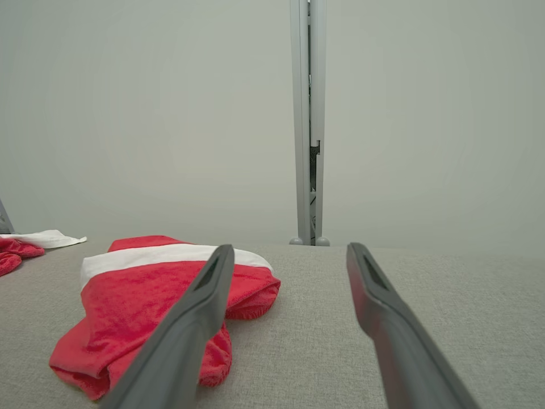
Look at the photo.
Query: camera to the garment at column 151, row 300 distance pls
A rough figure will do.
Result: Roughly 22 centimeters.
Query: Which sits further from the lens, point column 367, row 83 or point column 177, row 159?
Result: The more distant is point column 177, row 159.
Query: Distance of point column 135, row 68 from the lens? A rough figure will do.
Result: 66 centimeters or so.
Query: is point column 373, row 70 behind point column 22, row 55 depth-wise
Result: Nope.
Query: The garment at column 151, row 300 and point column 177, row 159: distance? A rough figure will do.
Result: Just about 55 centimeters.
